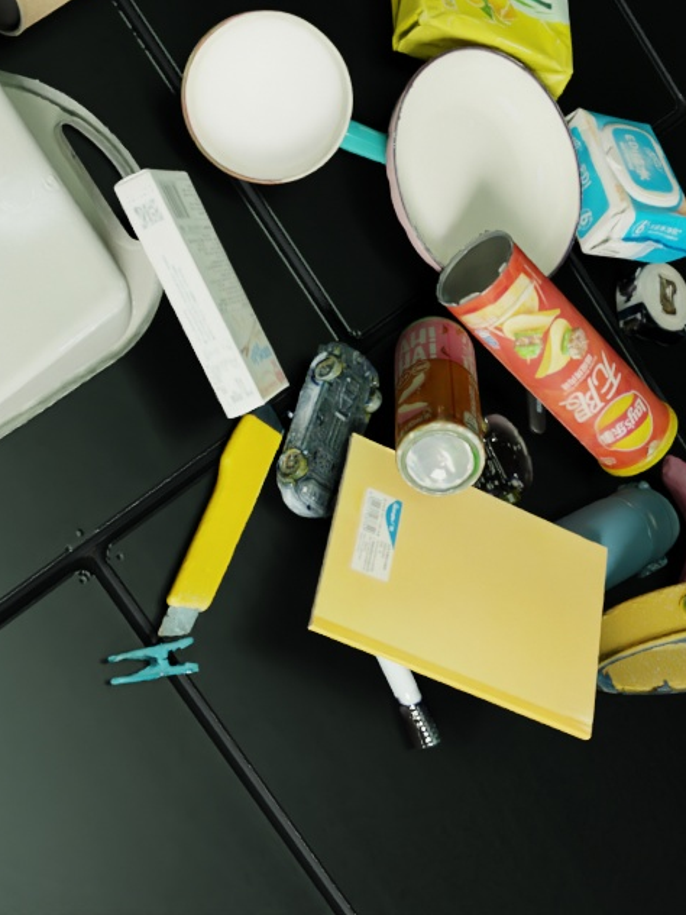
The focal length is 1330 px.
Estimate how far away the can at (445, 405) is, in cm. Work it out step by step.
Edges: (436, 316), (442, 494)
Real size across the line of sight ~ 12.1 cm
Size in the image = sqrt((442 - 436)**2 + (494 - 316)**2) = 178 px
Distance from the camera = focal length * real size / size in the image = 1330 * 12.1 / 178 = 90.4 cm
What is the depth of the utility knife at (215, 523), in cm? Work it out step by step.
Edges: (269, 406), (172, 638)
Real size across the line of sight ~ 15.7 cm
Size in the image = sqrt((269 - 172)**2 + (638 - 406)**2) = 251 px
Distance from the camera = focal length * real size / size in the image = 1330 * 15.7 / 251 = 83.2 cm
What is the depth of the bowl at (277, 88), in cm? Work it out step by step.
Edges: (179, 95), (353, 95)
Real size across the line of sight ~ 11.9 cm
Size in the image = 353 - 179 = 174 px
Distance from the camera = focal length * real size / size in the image = 1330 * 11.9 / 174 = 91.0 cm
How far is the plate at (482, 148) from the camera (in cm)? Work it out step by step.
Edges: (443, 53), (441, 268)
Real size across the line of sight ~ 16.6 cm
Size in the image = sqrt((443 - 441)**2 + (268 - 53)**2) = 215 px
Distance from the camera = focal length * real size / size in the image = 1330 * 16.6 / 215 = 102.7 cm
